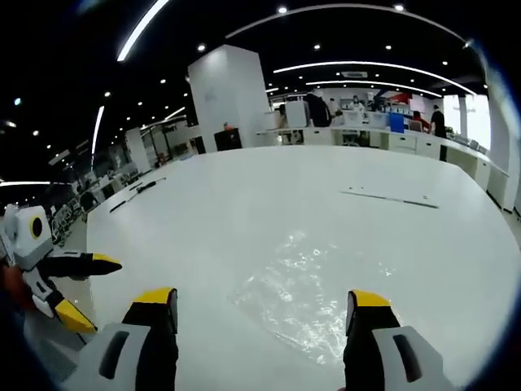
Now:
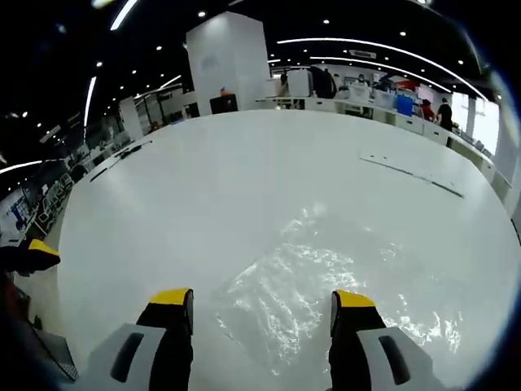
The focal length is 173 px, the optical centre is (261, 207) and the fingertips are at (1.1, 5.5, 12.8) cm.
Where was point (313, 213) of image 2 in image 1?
[302, 237]
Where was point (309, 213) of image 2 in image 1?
[298, 236]
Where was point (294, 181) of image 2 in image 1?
[287, 213]
